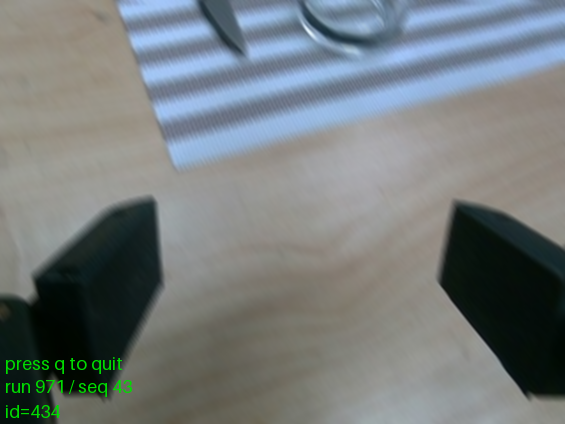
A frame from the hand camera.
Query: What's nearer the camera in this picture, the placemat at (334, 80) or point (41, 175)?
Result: point (41, 175)
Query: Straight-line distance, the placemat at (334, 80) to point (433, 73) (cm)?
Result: 5.7 centimetres
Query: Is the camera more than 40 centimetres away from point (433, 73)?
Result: nope
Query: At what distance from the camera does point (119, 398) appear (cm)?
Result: 13.0 centimetres
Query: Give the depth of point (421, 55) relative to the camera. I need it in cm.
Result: 21.4 centimetres
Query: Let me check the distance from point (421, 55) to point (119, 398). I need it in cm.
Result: 21.8 centimetres
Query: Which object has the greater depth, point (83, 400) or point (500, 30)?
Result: point (500, 30)
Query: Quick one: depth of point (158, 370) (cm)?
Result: 13.5 centimetres
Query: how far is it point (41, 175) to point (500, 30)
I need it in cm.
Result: 25.9 centimetres
